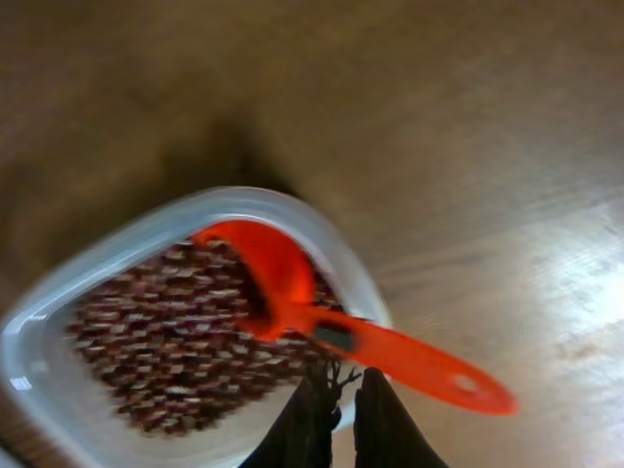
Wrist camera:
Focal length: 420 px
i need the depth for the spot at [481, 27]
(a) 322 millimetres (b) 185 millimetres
b

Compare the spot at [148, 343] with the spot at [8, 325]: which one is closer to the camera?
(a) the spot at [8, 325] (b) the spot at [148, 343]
a

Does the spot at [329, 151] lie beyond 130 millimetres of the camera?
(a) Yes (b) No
a

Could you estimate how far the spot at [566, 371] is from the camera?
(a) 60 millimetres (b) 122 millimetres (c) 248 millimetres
c

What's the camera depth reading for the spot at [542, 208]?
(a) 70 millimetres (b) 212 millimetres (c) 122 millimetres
b

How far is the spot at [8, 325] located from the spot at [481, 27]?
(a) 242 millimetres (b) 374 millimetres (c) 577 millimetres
a

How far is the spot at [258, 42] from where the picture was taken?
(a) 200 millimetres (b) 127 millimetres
a

